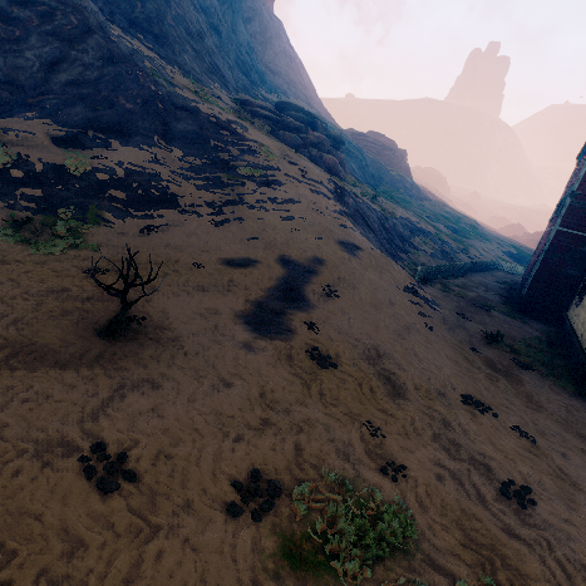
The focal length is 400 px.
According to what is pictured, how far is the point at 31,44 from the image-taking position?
20186 millimetres

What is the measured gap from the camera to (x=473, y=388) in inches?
438

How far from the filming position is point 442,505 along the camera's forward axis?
6.34 metres

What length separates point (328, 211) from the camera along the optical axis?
66.1 feet

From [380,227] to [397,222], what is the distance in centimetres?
705

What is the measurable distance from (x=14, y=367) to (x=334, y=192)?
66.2 feet

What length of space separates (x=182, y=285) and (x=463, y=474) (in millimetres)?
8309

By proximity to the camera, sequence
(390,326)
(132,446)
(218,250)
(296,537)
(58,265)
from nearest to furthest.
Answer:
(296,537)
(132,446)
(58,265)
(390,326)
(218,250)

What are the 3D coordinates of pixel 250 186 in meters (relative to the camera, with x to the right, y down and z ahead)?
(-2.12, -5.19, 19.38)

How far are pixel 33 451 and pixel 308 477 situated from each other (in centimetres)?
374

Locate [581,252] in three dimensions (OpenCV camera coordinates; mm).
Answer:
(15186, -2145, 22675)

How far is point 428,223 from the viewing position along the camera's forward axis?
46.6 meters

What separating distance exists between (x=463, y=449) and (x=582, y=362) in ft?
31.5

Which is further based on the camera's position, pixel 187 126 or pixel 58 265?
pixel 187 126

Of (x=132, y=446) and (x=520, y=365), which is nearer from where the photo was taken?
(x=132, y=446)

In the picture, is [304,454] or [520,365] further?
[520,365]

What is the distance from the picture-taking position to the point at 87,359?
6.99m

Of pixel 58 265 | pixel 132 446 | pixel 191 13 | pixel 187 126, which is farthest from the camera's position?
pixel 191 13

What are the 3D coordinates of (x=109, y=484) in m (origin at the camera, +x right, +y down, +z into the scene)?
(-2.20, 2.30, 4.65)

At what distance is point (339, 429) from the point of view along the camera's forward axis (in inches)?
289

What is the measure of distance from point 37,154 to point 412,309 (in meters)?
16.0

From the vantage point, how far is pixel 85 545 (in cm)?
400

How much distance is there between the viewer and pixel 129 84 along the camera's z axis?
2141 centimetres
